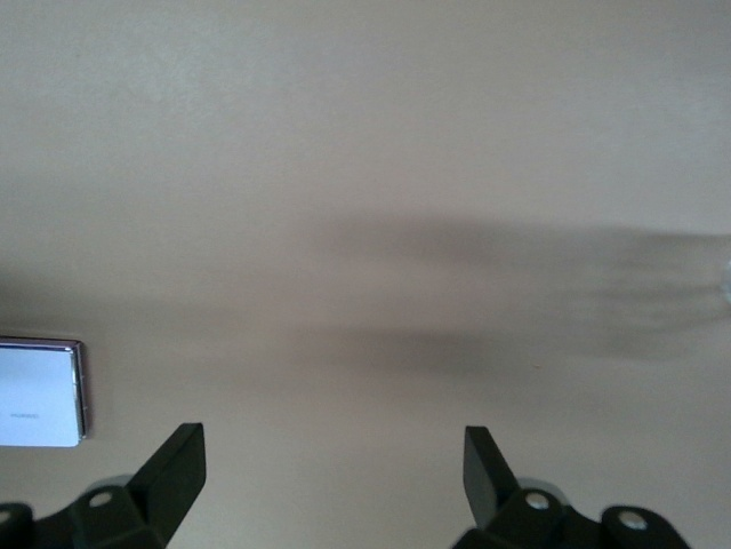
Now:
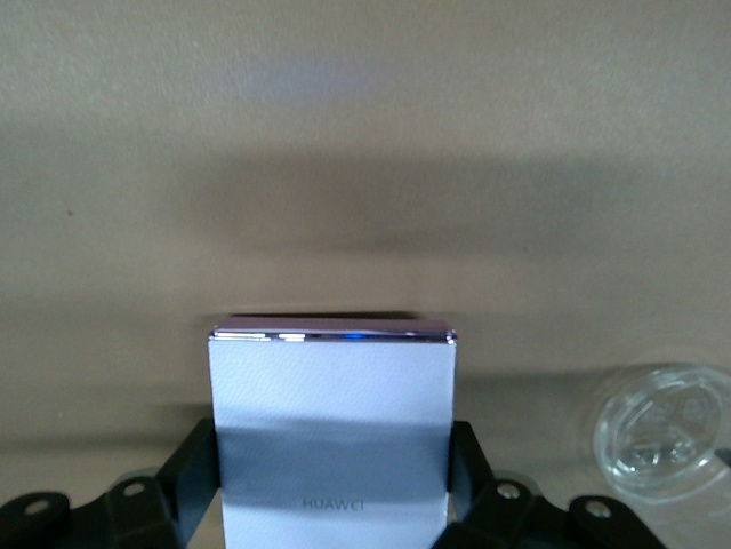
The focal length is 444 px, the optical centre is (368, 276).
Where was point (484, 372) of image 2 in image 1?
[670, 228]
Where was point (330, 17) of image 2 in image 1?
[628, 57]
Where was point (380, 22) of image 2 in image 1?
[648, 60]
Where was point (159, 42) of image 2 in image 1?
[558, 66]
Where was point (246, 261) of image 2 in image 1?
[572, 163]
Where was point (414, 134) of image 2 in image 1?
[654, 108]
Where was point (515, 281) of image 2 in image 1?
[691, 181]
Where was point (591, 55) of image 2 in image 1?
out of view
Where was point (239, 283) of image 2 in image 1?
[567, 173]
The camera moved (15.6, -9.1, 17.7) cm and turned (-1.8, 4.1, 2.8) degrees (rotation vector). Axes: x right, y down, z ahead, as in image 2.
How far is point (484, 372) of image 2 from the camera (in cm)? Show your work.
In image 1: (670, 228)
Lens distortion: small
Without the rotation = (670, 228) rotated by (1.8, -4.1, -2.8) degrees = (624, 203)
Shift in y = 203 - 372 = -169 px
Pixels from centre = 203 - 276 = -73 px
Depth = (focal length · move down - pixels from centre · move ahead) / shift = (444 · (-9.1) - (-73) · 17.7) / (-169) = (-4040.4 - (-1292.1)) / (-169) = -2748.3 / (-169) = 16.3 cm
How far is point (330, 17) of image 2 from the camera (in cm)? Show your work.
In image 1: (628, 57)
Lens distortion: small
Without the rotation = (628, 57) rotated by (1.8, -4.1, -2.8) degrees = (580, 37)
Shift in x = 580 - 330 = 250 px
Pixels from centre = 580 - 368 = 212 px
Depth = (focal length · move right - pixels from centre · move ahead) / shift = (444 · 15.6 - 212 · 17.7) / 250 = (6926.4 - 3752.4) / 250 = 3174 / 250 = 12.7 cm
